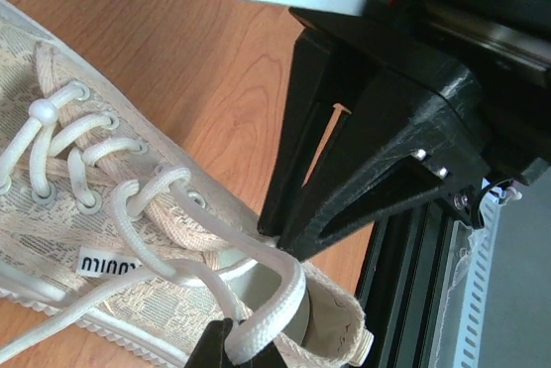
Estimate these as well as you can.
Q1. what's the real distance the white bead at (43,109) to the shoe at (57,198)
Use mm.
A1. They're about 32 millimeters apart.

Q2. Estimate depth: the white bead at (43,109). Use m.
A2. The depth is 0.135 meters.

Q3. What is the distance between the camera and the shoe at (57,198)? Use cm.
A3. Roughly 14.0 centimeters.

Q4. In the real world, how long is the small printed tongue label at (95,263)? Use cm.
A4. Around 2.0 centimeters long.

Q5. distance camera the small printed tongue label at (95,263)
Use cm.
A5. I'd estimate 13.9 centimeters.

